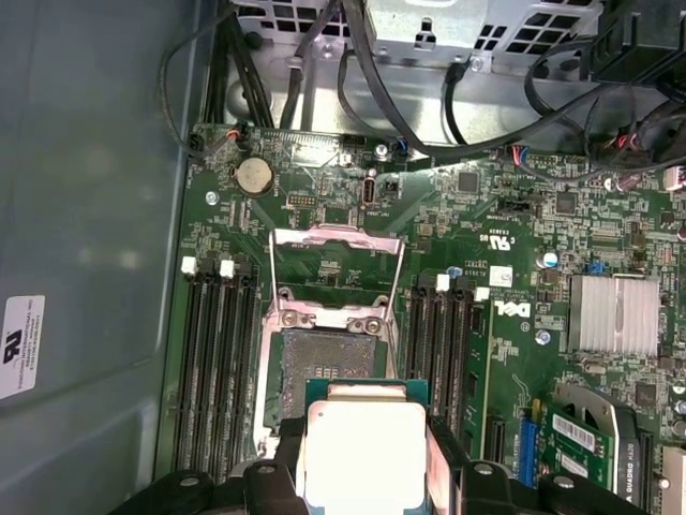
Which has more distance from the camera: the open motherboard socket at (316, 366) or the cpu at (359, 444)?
The open motherboard socket.
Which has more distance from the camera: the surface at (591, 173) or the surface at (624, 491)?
The surface at (591, 173).
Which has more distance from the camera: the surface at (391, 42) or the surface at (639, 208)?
The surface at (639, 208).
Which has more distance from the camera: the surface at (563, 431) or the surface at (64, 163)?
The surface at (563, 431).
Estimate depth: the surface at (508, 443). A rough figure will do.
236 millimeters, roughly.
